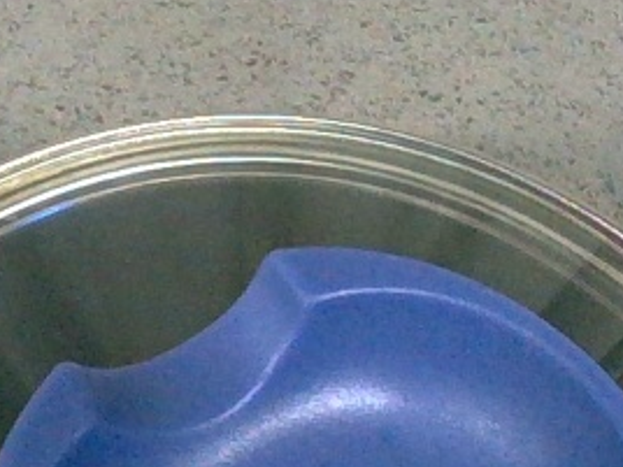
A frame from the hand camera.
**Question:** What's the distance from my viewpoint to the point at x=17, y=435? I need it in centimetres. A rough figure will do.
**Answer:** 8

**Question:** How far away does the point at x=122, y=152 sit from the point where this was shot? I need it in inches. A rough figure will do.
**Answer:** 6

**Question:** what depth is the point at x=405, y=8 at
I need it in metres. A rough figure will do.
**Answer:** 0.31

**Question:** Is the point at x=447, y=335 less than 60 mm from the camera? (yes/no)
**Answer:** no

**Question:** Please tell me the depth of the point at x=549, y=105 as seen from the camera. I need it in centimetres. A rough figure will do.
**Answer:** 29

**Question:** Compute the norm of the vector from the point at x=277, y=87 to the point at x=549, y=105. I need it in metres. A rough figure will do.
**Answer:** 0.08

